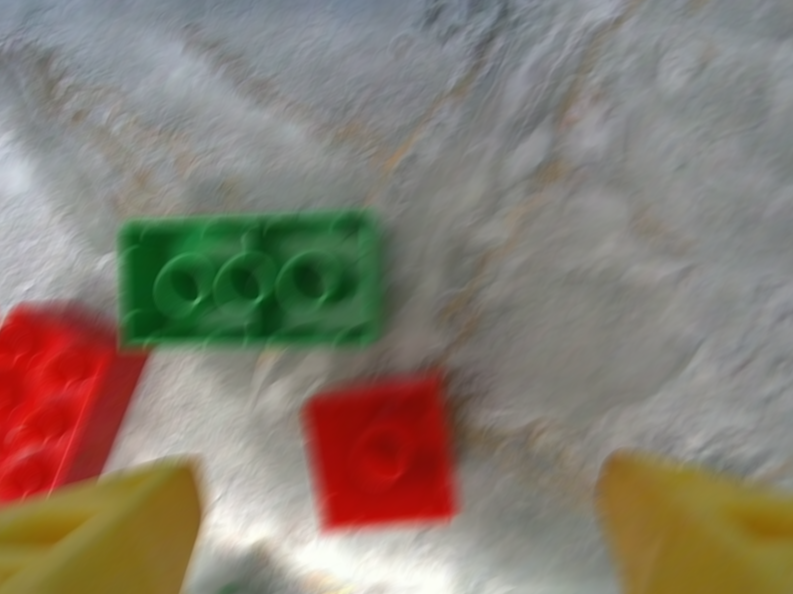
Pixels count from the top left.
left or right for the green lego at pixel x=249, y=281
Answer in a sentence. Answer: I'm going with left.
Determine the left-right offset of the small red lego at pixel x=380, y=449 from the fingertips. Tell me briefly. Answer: Something like 0.5 centimeters left.
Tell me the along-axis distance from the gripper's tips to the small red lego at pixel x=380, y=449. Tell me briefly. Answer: About 2.1 centimeters.
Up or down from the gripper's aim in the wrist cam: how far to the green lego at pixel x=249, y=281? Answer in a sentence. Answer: Nudge it 2.1 centimeters up.
